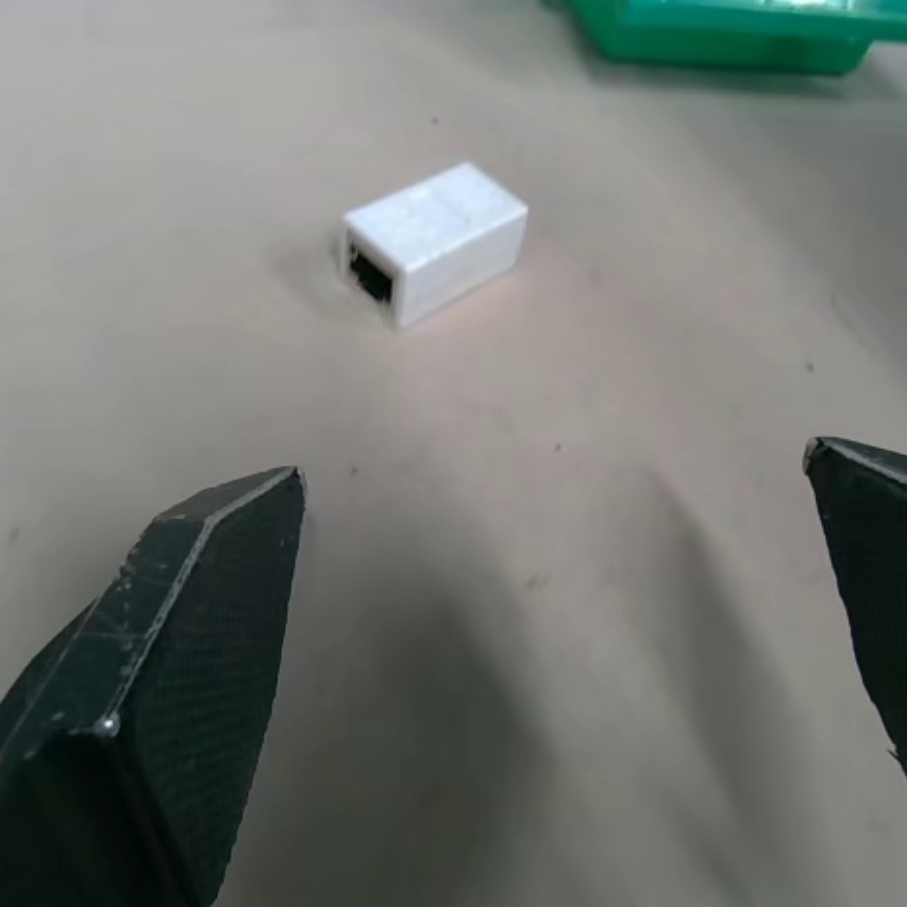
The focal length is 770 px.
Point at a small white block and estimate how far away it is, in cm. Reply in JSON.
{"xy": [418, 247], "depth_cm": 14.8}
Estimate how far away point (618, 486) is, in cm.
13.9
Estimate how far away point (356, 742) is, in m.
0.102
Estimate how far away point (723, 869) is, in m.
0.102
